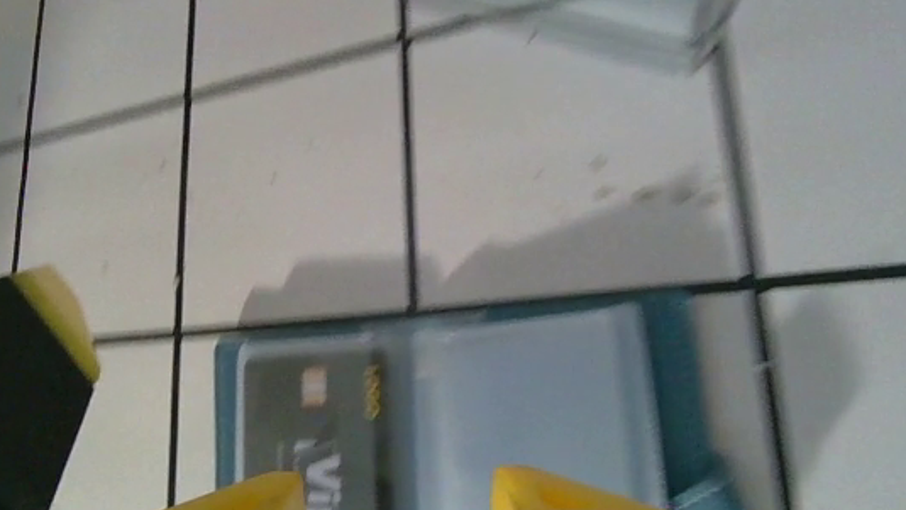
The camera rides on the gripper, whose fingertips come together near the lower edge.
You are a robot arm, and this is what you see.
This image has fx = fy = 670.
[request] Report the distance the dark card seen at 322,480 lies ahead of the fingertips along the gripper's heading. A rough figure will do.
[reply] 0.09 metres
[request] gripper axis vs the dark card seen at 322,480: inside 0.05 metres? Yes or no?
[reply] no
